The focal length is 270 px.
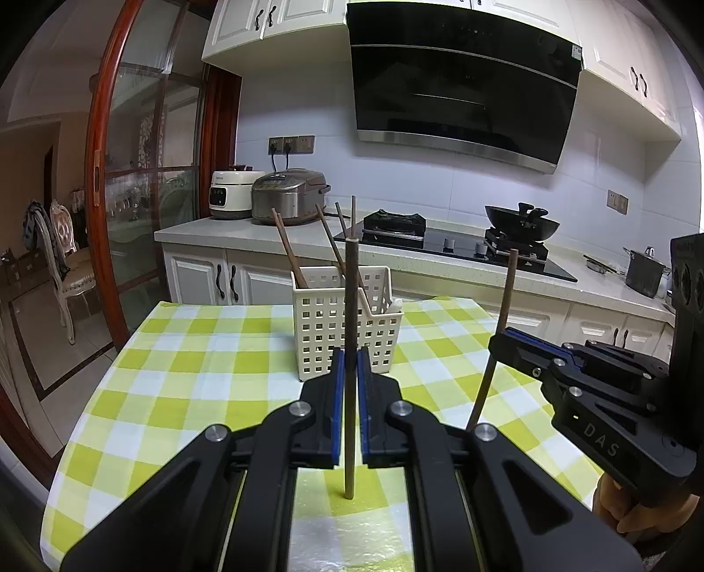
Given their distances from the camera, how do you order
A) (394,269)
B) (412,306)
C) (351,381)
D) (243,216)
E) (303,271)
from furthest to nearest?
(243,216) → (394,269) → (412,306) → (303,271) → (351,381)

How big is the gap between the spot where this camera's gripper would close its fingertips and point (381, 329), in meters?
0.24

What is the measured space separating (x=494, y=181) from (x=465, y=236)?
13.50 inches

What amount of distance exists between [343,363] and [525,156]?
48.39 inches

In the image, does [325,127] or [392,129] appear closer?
[392,129]

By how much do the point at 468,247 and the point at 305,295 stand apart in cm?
69.9

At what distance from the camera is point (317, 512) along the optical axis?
0.20 meters

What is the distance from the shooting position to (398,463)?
68 millimetres

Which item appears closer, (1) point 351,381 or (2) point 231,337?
(1) point 351,381

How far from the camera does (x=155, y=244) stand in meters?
1.07

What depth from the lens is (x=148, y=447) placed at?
216mm

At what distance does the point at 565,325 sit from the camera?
648 mm

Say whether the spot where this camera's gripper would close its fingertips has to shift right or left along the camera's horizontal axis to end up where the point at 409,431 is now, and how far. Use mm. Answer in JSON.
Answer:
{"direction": "right", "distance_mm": 18}

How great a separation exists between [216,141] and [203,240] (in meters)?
0.81

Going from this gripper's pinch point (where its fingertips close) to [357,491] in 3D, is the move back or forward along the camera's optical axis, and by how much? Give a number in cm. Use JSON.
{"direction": "forward", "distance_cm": 9.2}

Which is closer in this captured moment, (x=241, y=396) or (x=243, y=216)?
(x=241, y=396)

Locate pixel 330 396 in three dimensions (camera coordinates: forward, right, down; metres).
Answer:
(0.088, -0.007, 0.036)

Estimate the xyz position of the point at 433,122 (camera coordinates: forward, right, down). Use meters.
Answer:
(0.915, 0.331, -0.674)

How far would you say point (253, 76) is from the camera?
1109mm

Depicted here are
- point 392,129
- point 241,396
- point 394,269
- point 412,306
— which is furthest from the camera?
point 392,129

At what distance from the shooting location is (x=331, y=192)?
1.27 m

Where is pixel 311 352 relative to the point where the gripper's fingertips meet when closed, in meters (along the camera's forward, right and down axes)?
(0.226, -0.053, 0.050)

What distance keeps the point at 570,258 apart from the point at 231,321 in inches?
54.20

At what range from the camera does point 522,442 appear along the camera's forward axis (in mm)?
269

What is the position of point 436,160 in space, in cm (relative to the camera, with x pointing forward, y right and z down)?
(109.2, 38.5, -58.7)

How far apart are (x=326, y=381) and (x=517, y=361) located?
10.8cm

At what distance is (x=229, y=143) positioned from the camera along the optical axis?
1.25 meters
